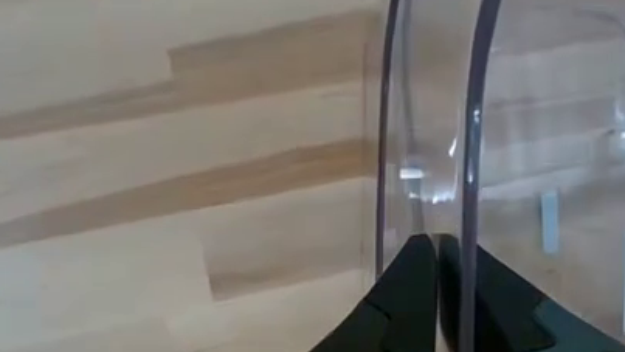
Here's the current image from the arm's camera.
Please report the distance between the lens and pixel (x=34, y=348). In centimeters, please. 23.9 cm
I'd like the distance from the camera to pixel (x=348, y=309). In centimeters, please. 24.7 cm
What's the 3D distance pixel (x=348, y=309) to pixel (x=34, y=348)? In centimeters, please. 13.7 cm
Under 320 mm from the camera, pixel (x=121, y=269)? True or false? true
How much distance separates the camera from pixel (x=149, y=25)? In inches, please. 9.0 in
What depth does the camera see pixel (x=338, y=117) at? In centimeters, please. 23.7 cm
